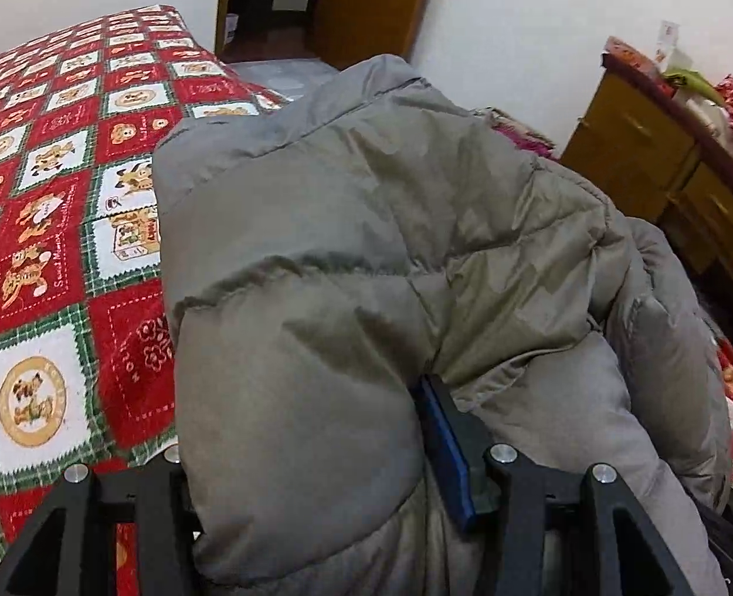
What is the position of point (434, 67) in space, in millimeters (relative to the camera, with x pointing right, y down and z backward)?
(353, -1118, -1468)

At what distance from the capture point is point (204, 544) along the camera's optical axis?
0.06 meters

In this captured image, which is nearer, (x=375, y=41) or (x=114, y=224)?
(x=114, y=224)

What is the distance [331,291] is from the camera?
9.5cm

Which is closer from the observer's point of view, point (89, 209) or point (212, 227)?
point (212, 227)

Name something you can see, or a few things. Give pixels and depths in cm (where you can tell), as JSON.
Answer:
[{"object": "wooden cabinet", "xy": [686, 179]}, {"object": "bulky grey puffer jacket", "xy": [363, 238], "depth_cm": 10.8}]

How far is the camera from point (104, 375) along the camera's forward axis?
0.12m

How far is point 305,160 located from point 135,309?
0.10 m

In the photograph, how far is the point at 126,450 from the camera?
0.350 feet

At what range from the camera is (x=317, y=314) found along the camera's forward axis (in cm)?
8.9

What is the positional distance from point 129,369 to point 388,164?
132 millimetres

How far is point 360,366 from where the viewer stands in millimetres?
93

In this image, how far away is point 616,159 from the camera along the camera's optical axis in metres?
0.57

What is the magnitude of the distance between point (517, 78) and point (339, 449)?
5.062ft

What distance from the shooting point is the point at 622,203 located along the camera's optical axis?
59.7 centimetres

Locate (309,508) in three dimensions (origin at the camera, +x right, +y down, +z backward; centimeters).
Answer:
(-1.2, 4.6, -6.8)

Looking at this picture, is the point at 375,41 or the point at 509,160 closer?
the point at 509,160

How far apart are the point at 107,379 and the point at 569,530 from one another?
0.551 ft
